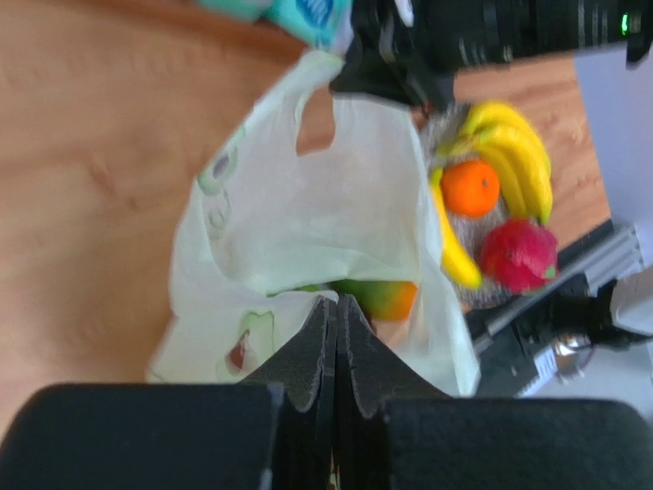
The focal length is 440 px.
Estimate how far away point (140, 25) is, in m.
0.398
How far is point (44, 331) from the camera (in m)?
0.347
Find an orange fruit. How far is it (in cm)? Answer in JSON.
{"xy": [471, 182], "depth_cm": 53.1}
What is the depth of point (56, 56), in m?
0.362
